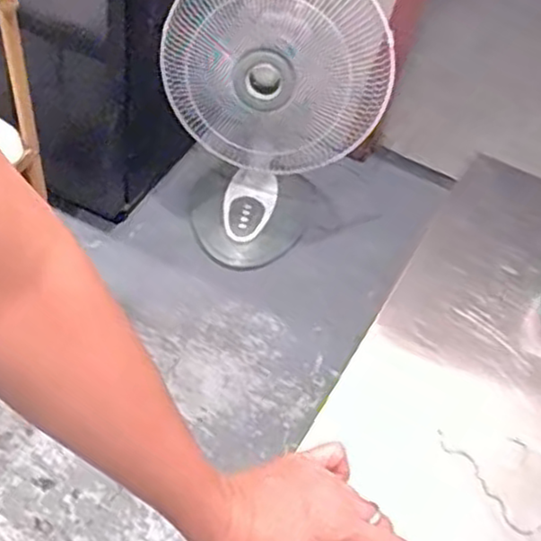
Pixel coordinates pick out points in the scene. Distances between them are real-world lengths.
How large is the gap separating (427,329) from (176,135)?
3.036ft

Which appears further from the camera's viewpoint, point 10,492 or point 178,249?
point 178,249

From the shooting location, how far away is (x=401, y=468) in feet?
1.665

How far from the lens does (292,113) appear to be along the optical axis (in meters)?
1.271

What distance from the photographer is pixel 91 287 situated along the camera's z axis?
1.101 ft

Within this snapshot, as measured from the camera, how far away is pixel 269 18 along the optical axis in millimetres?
1295

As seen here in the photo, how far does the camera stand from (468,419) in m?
0.531

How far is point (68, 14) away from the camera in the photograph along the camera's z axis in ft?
4.312

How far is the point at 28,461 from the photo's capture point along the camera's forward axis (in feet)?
4.053

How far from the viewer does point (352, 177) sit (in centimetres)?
174.1

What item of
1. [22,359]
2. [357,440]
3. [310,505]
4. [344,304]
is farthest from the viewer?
[344,304]

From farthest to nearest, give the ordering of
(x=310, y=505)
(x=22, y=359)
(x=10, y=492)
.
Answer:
(x=10, y=492) → (x=310, y=505) → (x=22, y=359)

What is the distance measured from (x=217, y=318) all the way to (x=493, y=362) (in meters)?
0.935

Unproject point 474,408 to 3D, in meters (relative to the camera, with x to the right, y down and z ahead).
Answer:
(0.140, 0.096, 0.538)

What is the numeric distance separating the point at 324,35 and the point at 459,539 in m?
0.963

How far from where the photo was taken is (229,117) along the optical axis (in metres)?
1.325

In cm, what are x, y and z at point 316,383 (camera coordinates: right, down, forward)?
(8.1, 21.3, 140.6)

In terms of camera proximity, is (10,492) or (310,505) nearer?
(310,505)

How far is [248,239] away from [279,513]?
1.164 metres

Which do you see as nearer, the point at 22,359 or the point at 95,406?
the point at 22,359

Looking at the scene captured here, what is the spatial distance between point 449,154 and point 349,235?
33.0 centimetres

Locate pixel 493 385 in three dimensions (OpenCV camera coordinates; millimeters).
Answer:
(158, 82, 556)

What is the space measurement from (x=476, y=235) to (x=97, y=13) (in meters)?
0.931
